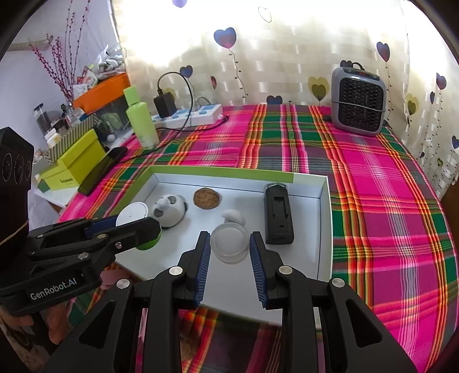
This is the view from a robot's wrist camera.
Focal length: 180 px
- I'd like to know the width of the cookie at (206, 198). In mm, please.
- It's about 30mm across.
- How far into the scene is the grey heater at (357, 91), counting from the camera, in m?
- Looks like 0.214m.
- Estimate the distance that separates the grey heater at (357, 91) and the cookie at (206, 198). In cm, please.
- About 32.0cm.
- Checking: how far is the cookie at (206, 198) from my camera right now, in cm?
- The camera is 19.3cm from the cookie at (206, 198).
